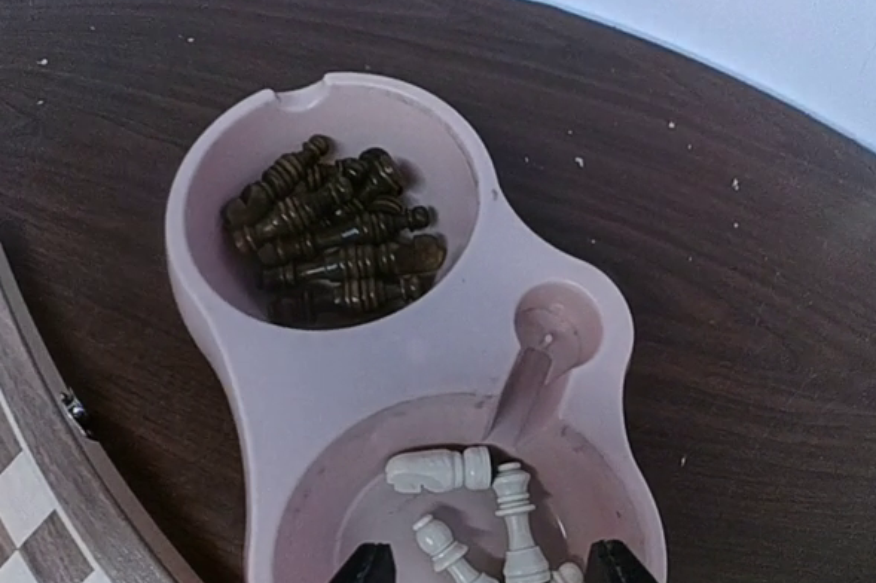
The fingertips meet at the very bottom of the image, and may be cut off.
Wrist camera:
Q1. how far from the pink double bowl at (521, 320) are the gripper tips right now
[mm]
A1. about 101 mm

